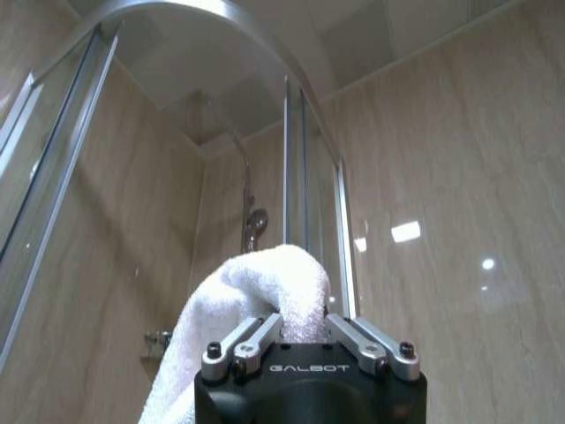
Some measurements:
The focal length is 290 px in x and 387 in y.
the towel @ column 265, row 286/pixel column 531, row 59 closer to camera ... towel @ column 265, row 286
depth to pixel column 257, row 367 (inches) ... 4.9
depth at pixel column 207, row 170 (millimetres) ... 1742
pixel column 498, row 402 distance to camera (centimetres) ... 77.4
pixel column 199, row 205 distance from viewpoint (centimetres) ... 166.1
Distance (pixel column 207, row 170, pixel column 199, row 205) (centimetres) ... 17.9
